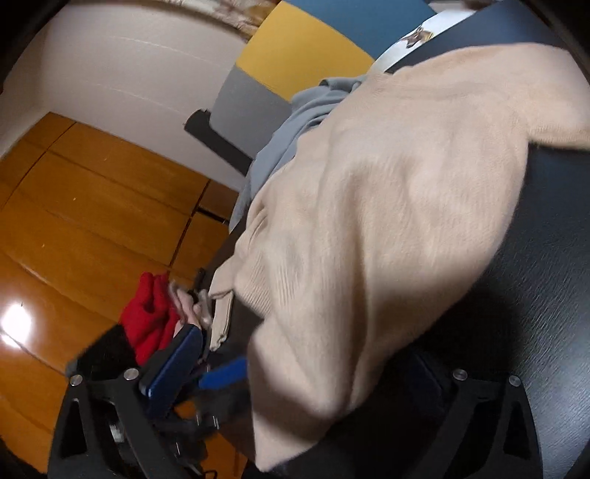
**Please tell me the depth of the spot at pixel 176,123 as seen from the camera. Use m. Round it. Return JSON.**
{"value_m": 1.14}

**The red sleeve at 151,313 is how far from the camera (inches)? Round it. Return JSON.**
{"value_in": 18}

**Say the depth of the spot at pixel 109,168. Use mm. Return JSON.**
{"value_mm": 1061}

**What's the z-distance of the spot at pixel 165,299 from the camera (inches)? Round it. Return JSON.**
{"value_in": 19}

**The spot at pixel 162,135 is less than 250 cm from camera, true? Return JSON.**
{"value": true}

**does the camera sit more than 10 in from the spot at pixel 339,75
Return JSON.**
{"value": true}

